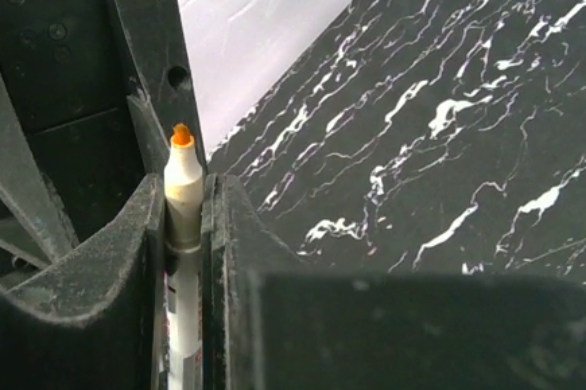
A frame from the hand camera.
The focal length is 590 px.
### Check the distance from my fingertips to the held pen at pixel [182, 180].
2.9 cm.

